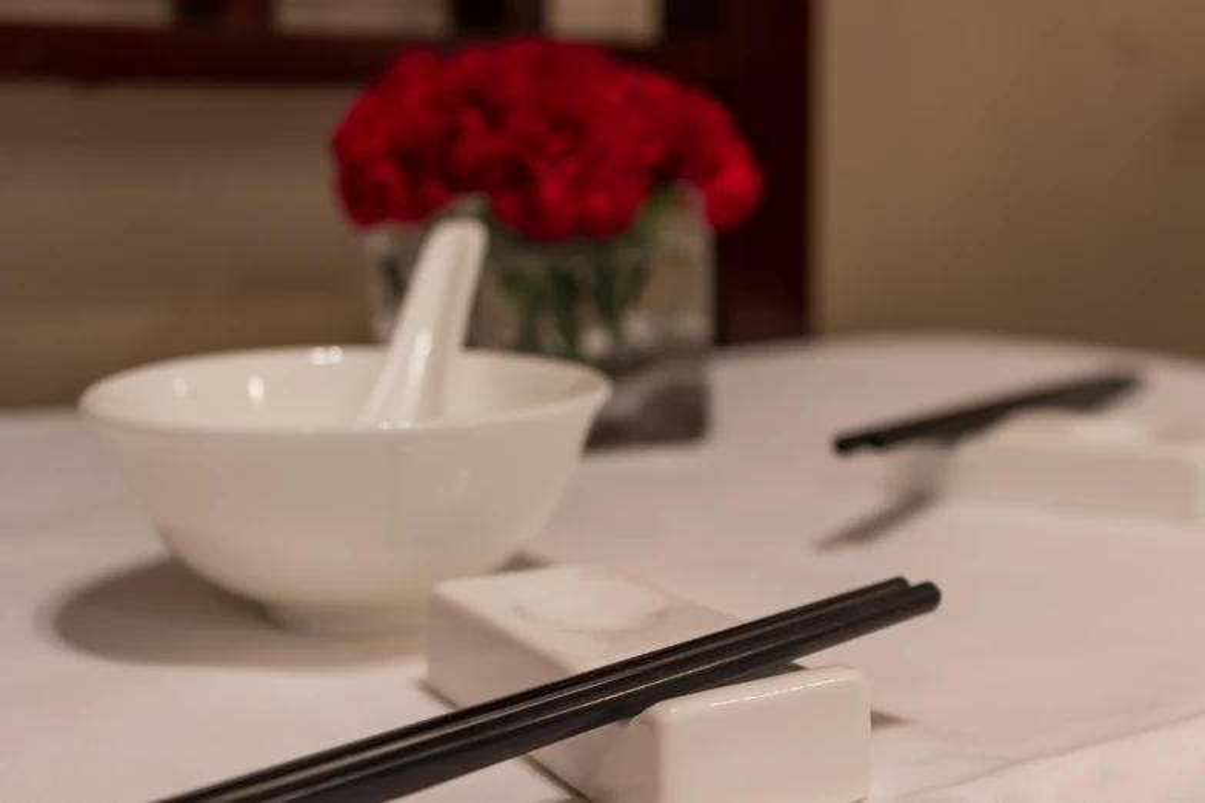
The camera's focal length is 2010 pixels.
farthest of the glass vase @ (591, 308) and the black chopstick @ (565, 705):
glass vase
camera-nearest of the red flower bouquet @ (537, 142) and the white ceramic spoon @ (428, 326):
white ceramic spoon
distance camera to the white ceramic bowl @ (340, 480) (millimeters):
430
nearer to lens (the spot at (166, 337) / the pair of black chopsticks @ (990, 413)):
pair of black chopsticks @ (990, 413)
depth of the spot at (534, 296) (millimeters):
639
